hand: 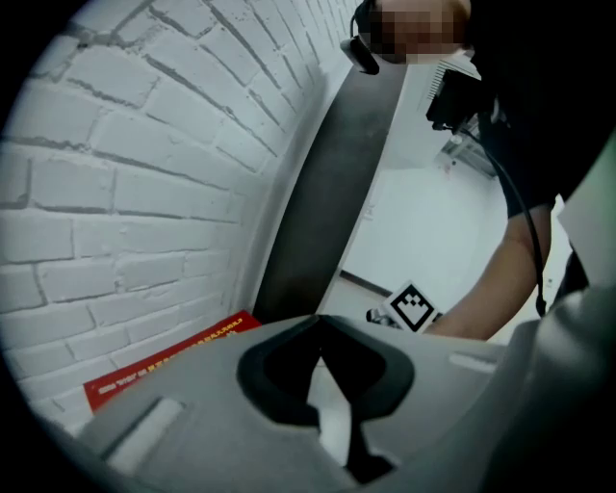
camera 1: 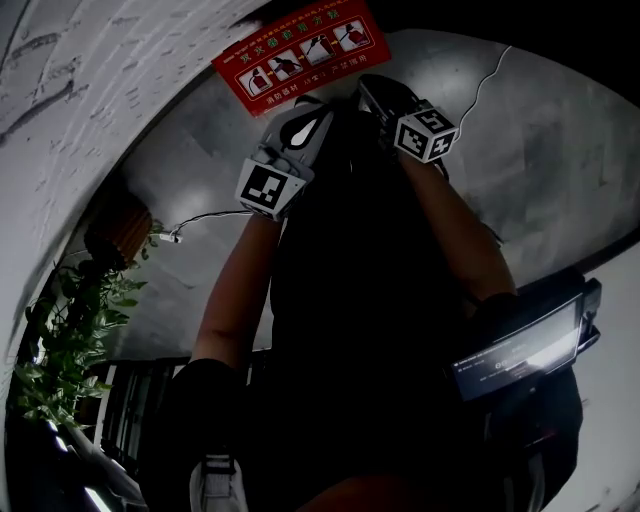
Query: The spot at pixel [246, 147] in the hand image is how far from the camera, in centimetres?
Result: 24.4
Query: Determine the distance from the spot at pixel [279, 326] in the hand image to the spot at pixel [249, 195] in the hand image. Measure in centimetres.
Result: 30.5
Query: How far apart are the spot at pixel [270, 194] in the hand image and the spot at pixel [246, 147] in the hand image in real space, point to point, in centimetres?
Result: 14.0
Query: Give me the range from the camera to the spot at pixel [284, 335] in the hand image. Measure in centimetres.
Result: 7.3
